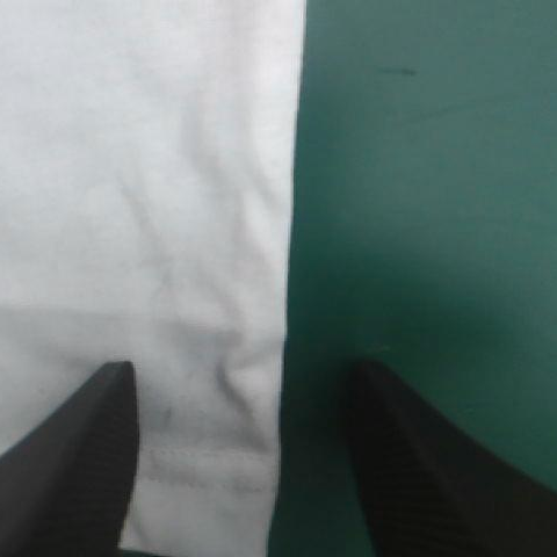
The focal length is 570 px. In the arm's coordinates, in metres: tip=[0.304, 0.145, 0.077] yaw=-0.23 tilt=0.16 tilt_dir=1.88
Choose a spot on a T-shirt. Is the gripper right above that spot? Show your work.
T-shirt: at (38, 174)
Going straight down, the gripper lands at: (239, 402)
Offset right in the image ≈ -0.040 m
Offset up in the image ≈ 0.047 m
Image right, in the arm's axes = (cos(yaw), sin(yaw)) = (cos(-0.23), sin(-0.23)) = (0.974, -0.228)
Image up, in the arm's axes = (-sin(yaw), cos(yaw)) = (0.228, 0.974)
Move = offset right × image right + offset up × image up = -0.040 × (0.974, -0.228) + 0.047 × (0.228, 0.974) = (-0.028, 0.055) m
Goal = tip + move = (0.304, 0.145) + (-0.028, 0.055) = (0.276, 0.200) m
Length of the move = √((-0.028)² + 0.055²) = 0.062 m
Lined up (within 0.02 m)? 0.062 ≥ 0.02, so no
